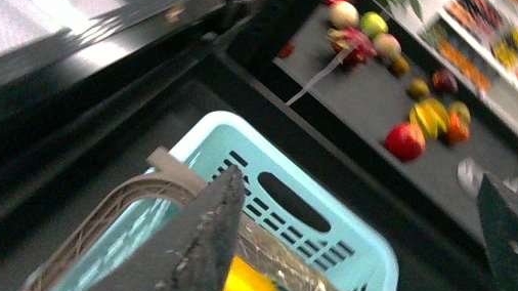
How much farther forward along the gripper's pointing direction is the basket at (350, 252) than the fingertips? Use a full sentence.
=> Along the gripper's pointing direction, the basket at (350, 252) lies ahead of the fingertips by 26.9 cm.
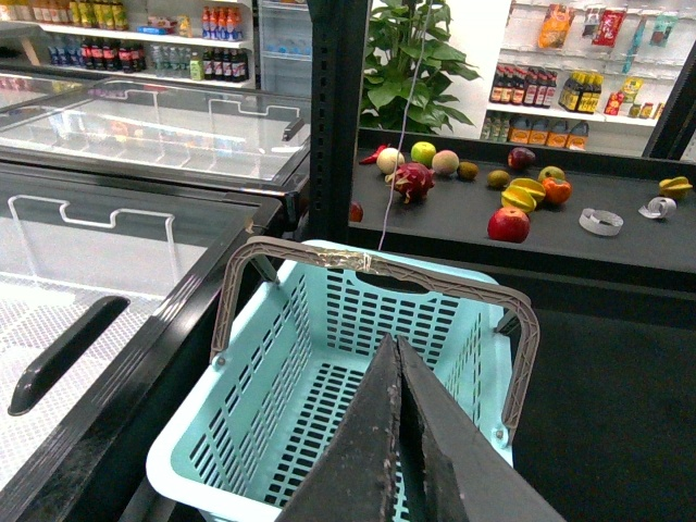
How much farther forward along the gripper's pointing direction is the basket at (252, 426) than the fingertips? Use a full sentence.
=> Along the gripper's pointing direction, the basket at (252, 426) lies ahead of the fingertips by 26.0 cm.
